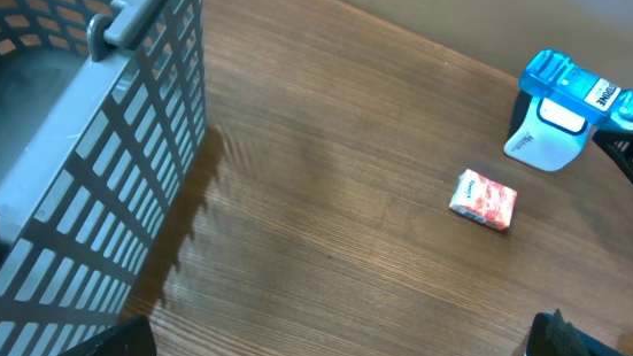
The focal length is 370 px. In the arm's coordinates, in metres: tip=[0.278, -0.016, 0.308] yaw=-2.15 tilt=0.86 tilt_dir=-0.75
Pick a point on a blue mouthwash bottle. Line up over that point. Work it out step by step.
Blue mouthwash bottle: at (614, 108)
Spot straight below the gripper: (283, 348)
Offset right in the image ~ 0.321 m
Offset up in the image ~ 0.234 m
Image right, in the arm's axes = (cos(yaw), sin(yaw)) = (cos(-2.15), sin(-2.15)) = (-0.547, -0.837)
Image up, in the arm's axes = (-sin(yaw), cos(yaw)) = (0.837, -0.547)
Move = offset right * image right + offset up * image up = 0.321 * (-0.547, -0.837) + 0.234 * (0.837, -0.547) = (0.020, -0.397) m
Goal = tip + move = (0.278, -0.016) + (0.020, -0.397) = (0.298, -0.413) m
Distance to move = sqrt(0.020**2 + (-0.397)**2) = 0.398 m
Lined up to begin with (within 0.02 m)? 0.398 >= 0.02, so no
